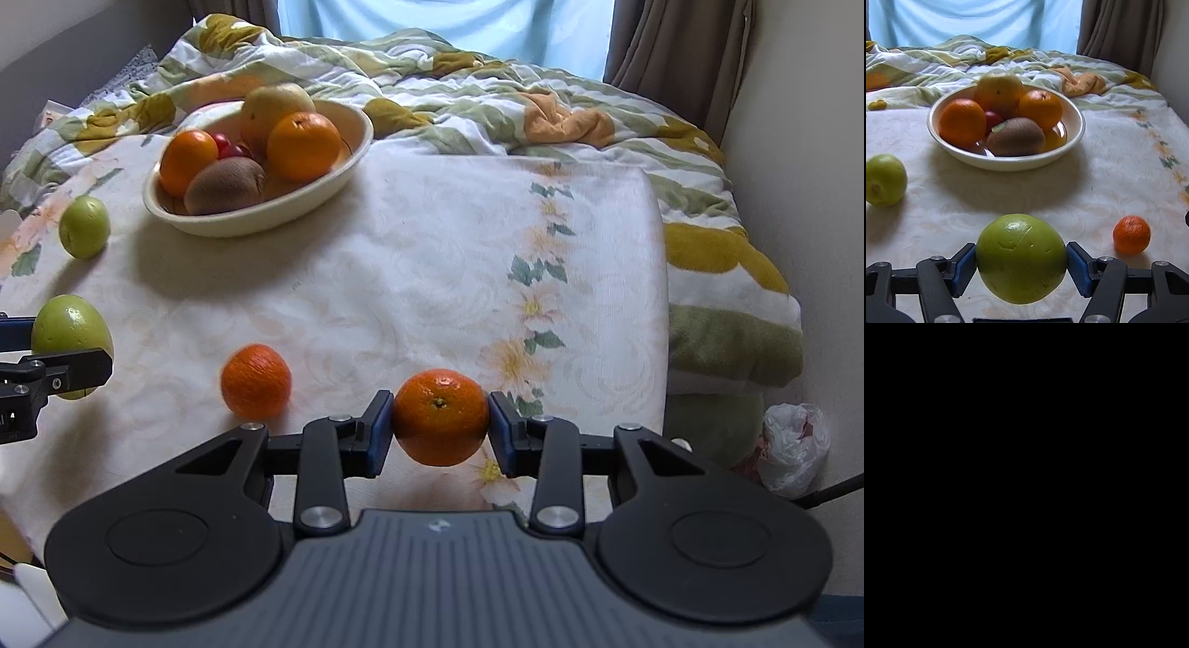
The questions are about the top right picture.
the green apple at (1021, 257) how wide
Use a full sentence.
For the green apple at (1021, 257), the width is 4.8cm.

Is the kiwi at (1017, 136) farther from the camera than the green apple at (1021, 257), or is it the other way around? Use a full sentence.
Of the kiwi at (1017, 136) and the green apple at (1021, 257), the more remote from the camera is the kiwi.

